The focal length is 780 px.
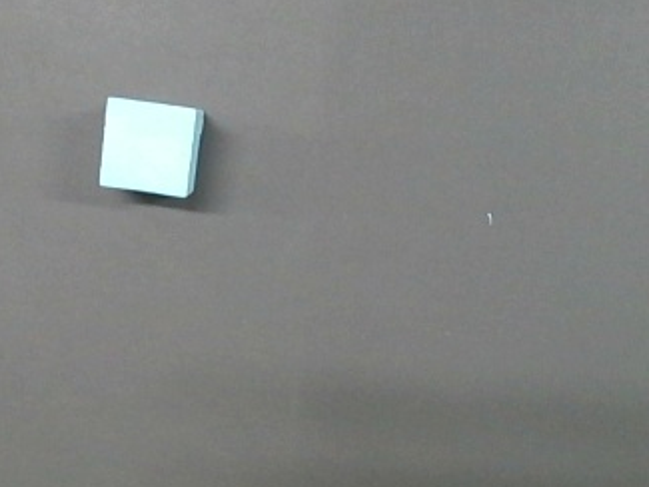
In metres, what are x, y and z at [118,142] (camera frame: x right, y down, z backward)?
(-0.137, -0.067, -0.511)

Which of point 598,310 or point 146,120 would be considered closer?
point 146,120

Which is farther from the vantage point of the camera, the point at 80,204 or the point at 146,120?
the point at 80,204

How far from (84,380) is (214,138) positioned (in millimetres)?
211

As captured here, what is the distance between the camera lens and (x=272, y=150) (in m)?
0.574

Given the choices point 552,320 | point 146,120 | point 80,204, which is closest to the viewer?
point 146,120

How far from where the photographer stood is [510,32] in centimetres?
58.2

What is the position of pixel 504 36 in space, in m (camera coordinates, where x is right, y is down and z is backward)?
(0.123, -0.143, -0.581)

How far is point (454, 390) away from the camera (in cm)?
60.8

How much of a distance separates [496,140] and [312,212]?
0.141m

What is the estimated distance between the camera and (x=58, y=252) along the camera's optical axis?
56.7cm

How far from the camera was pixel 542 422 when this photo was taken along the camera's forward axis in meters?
0.617

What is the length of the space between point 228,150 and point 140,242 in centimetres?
9.4

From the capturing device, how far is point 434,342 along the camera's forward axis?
0.602 meters

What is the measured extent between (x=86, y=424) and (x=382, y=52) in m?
0.357

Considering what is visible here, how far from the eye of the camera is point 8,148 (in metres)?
0.555

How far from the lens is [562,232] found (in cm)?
60.1

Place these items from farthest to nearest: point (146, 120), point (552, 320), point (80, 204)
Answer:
point (552, 320)
point (80, 204)
point (146, 120)

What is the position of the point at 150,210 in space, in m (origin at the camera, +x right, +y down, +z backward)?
(-0.130, -0.025, -0.571)

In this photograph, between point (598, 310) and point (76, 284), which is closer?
point (76, 284)

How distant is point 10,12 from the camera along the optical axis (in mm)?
545

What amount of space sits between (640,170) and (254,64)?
0.288 metres

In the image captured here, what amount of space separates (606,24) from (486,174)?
12.8 centimetres
